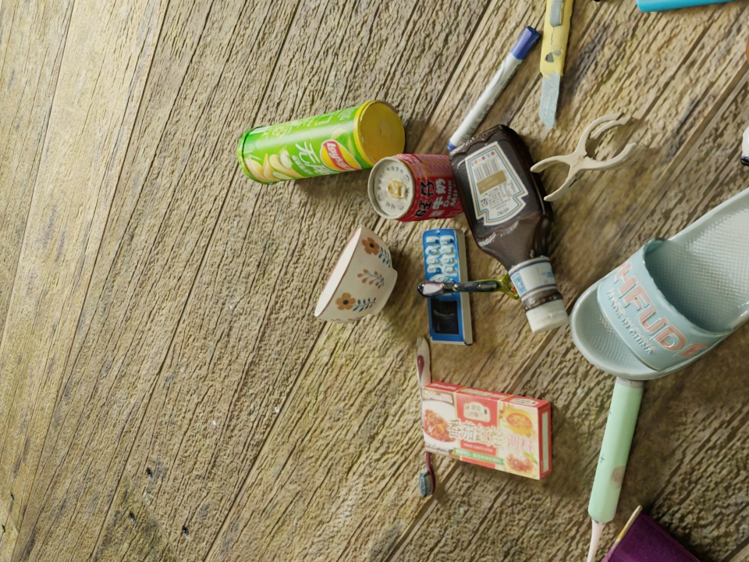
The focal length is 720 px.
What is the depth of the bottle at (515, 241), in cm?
67.4
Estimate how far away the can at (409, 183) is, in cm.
71.7
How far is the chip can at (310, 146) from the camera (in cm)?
81.9
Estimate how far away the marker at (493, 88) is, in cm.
70.0
